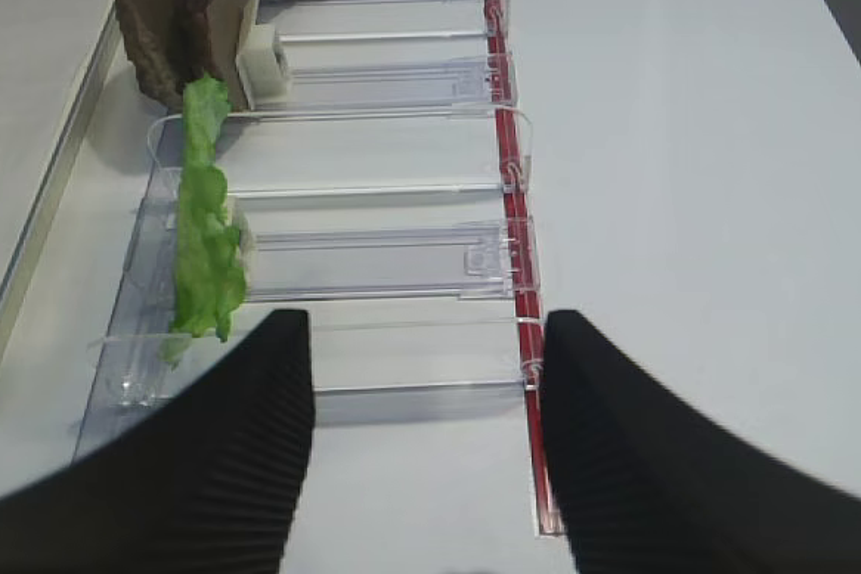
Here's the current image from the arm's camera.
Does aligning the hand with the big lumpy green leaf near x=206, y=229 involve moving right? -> nope
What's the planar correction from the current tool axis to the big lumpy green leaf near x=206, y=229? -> Left by 7.4 cm, down by 3.0 cm.
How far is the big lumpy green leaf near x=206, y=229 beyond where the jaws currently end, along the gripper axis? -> Approximately 11.5 cm.
